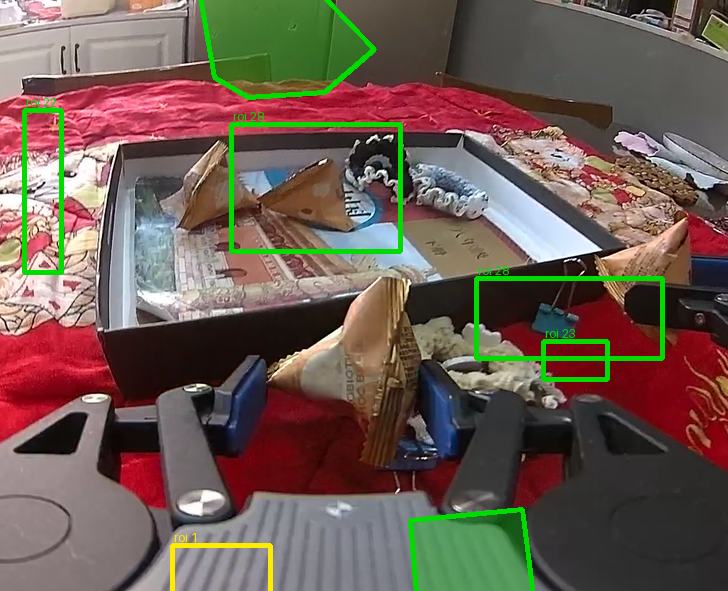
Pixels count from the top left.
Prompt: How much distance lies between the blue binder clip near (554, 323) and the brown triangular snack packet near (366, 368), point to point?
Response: ~0.173 m

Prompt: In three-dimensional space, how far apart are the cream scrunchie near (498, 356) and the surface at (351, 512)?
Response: ~0.173 m

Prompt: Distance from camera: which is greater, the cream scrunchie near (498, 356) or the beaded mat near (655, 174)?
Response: The beaded mat

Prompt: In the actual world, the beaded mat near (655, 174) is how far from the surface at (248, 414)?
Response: ~0.747 m

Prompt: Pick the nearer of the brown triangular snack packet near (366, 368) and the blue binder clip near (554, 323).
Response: The brown triangular snack packet

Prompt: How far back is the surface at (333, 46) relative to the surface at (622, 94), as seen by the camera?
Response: ~0.369 m

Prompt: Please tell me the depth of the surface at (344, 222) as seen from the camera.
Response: ~0.315 m

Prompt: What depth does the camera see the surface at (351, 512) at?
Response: ~0.062 m

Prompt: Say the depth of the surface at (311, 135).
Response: ~0.375 m

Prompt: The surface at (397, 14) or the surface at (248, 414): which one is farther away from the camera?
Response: The surface at (397, 14)

